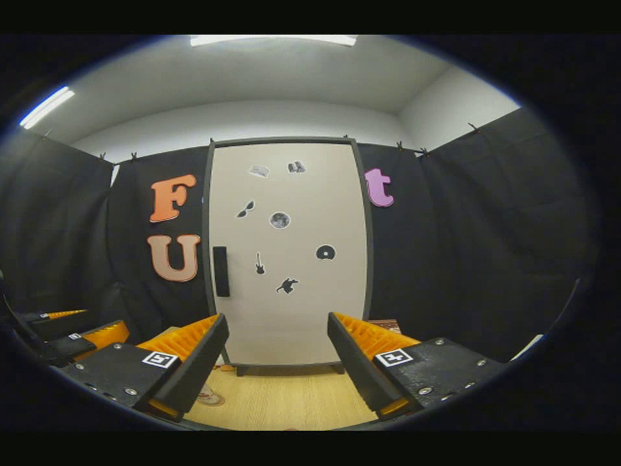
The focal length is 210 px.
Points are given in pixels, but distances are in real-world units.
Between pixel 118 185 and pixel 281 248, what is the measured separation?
3.644ft

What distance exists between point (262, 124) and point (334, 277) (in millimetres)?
1589

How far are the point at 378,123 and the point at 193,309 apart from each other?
2.467 m

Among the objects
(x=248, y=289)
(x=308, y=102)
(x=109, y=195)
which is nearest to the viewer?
(x=248, y=289)

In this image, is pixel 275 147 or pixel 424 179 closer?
pixel 275 147

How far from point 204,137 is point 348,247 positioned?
1.508 m

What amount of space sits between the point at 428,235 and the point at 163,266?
154.1cm

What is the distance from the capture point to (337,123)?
1721mm

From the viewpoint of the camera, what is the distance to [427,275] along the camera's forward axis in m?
1.117

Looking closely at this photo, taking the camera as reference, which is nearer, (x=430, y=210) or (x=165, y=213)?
(x=165, y=213)

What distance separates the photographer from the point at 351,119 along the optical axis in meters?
1.777

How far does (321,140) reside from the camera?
0.500 meters

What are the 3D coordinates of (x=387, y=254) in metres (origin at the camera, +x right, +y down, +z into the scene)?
(0.443, 0.135, 1.110)

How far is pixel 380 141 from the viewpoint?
1.815 metres

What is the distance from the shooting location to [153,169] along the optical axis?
894 millimetres

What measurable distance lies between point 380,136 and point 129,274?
7.949ft

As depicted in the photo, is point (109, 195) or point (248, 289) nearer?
point (248, 289)

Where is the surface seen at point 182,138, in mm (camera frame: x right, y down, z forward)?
(-948, -859, 1212)

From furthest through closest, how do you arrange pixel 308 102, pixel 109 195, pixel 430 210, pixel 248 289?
pixel 308 102
pixel 430 210
pixel 109 195
pixel 248 289

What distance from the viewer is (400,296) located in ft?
3.562

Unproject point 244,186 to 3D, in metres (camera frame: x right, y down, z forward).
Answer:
(-0.157, -0.128, 0.466)

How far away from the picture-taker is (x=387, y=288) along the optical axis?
3.559ft

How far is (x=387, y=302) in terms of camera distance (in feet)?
3.528
